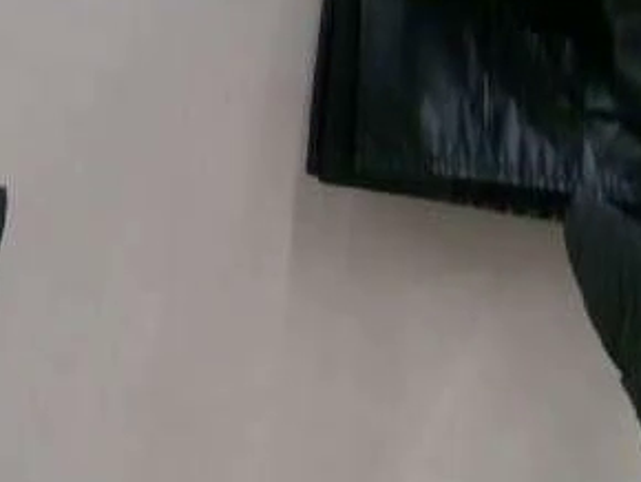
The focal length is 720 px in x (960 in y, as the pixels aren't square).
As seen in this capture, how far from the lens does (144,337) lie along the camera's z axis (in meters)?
0.453

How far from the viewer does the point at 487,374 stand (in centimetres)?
50.1

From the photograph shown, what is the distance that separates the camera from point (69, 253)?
1.424ft

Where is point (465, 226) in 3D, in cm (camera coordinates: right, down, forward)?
(9.2, -0.7, 48.0)

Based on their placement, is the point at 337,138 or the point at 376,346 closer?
the point at 337,138

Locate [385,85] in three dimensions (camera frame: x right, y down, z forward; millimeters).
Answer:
(35, -64, 400)

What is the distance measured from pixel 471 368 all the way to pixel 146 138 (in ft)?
0.799

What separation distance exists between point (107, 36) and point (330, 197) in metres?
0.158

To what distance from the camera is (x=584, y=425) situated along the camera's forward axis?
520 mm

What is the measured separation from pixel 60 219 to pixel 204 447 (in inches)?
5.80

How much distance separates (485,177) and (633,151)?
0.298ft

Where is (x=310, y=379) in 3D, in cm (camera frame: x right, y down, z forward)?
(-0.8, 6.8, 47.9)

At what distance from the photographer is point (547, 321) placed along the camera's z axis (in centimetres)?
50.1

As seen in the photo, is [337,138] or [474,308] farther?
[474,308]

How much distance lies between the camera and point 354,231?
0.466 meters

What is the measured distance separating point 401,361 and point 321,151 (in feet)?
0.444

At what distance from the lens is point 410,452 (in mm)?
501

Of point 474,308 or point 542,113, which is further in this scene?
point 474,308

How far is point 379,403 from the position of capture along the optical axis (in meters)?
0.491

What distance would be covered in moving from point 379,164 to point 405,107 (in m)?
0.028

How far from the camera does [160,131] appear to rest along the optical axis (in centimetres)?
43.1
